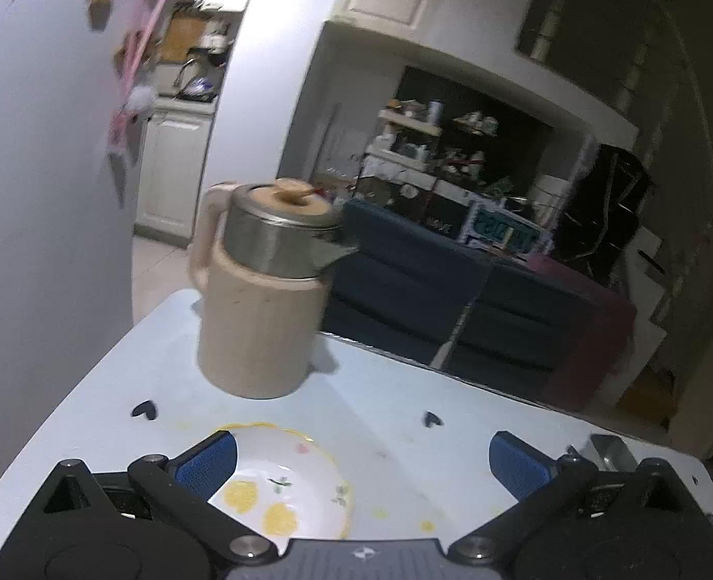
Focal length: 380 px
the spot at (460, 180) depth (from camera) - 1.98m
the spot at (609, 543) depth (from camera) - 0.05m
the spot at (531, 53) depth (from camera) - 1.53m
the spot at (551, 50) depth (from camera) - 1.51m
the spot at (686, 357) depth (from camera) - 2.13m
